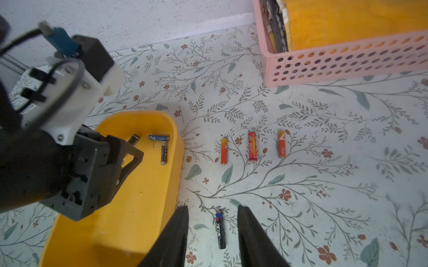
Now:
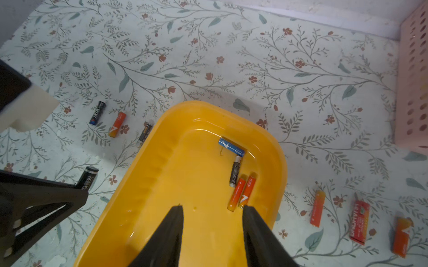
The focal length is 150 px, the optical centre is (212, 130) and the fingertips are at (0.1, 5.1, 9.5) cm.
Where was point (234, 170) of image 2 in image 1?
[162, 152]
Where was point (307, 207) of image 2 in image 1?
[219, 154]
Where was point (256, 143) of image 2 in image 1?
[167, 125]
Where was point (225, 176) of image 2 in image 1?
[158, 159]
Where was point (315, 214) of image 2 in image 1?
[221, 156]
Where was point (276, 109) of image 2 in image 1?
[186, 99]
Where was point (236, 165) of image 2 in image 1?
[163, 148]
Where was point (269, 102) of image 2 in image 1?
[180, 97]
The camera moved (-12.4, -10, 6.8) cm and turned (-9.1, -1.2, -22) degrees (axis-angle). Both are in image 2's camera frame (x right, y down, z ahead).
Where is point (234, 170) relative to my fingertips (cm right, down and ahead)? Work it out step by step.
Same point in image 1: (162, 152)
Lens distortion: small
With the camera's turn undone = (162, 152) rotated by (9.1, 1.2, 22) degrees = (165, 109)
Parallax in x = 165 - 234 = -69 px
Pixels from centre = 165 - 212 = -47 px
Depth = (focal length * move right - pixels from centre * move ahead) / parallax = (150 * (-12.4) - (-47) * 6.8) / (-69) = (-1860 - (-319.6)) / (-69) = -1540.4 / (-69) = 22.3 cm
Right of the camera ~ 3.3 cm
Down from the camera ~ 5.6 cm
Offset = (right, down, depth) - fingertips = (3.3, 5.6, 22.3) - (0.1, 5.1, 9.5) = (3.2, 0.5, 12.8) cm
Between the fingers? no
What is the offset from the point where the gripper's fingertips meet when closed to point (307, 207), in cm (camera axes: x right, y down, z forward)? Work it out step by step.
Same point in image 1: (219, 154)
Lens distortion: small
With the camera's turn undone = (219, 154) rotated by (9.1, 1.2, 22) degrees = (217, 132)
Parallax in x = 217 - 307 = -90 px
Pixels from centre = 217 - 212 = 5 px
Depth = (focal length * move right - pixels from centre * move ahead) / parallax = (150 * (-12.4) - 5 * 6.8) / (-90) = (-1860 - 34) / (-90) = -1894 / (-90) = 21.0 cm
Right of the camera ~ 13.5 cm
Down from the camera ~ 10.0 cm
Offset = (right, down, depth) - fingertips = (13.5, 10.0, 21.0) - (0.1, 5.1, 9.5) = (13.4, 4.9, 11.5) cm
Between the fingers? no
